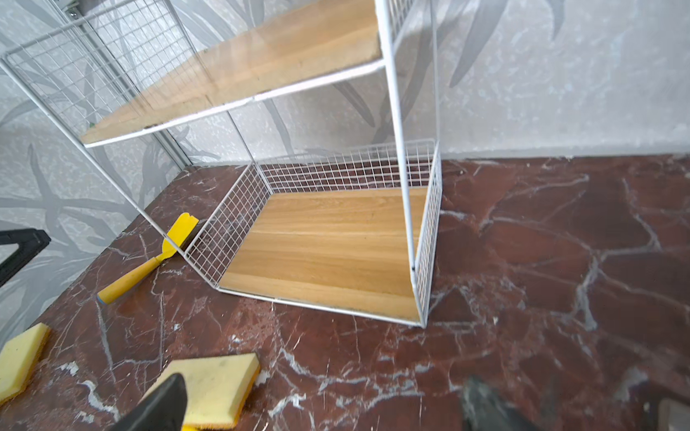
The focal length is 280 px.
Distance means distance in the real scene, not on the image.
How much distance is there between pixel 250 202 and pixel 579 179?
19.81 inches

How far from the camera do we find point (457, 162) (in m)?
0.45

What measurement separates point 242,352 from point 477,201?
1.161 feet

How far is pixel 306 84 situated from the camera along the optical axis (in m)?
0.15

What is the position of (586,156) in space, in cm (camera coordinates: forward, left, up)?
(38.7, -30.3, 6.8)

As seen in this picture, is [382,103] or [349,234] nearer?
[349,234]

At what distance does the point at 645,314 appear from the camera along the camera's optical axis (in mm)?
257

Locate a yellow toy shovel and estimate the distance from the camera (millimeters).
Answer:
(149, 269), 477 millimeters

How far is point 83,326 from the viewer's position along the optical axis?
442 mm

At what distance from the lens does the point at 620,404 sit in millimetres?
222

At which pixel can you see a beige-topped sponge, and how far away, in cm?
[209,387], 27.2 cm

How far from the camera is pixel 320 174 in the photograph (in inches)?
21.08

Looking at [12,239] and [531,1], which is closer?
[12,239]

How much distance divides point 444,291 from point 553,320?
93 mm

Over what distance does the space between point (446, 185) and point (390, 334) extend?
224 mm

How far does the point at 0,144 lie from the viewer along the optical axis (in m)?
0.48

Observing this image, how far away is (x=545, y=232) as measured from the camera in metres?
0.33

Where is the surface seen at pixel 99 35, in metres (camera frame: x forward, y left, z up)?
(0.589, 0.550, 0.378)

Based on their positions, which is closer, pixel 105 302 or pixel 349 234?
pixel 349 234
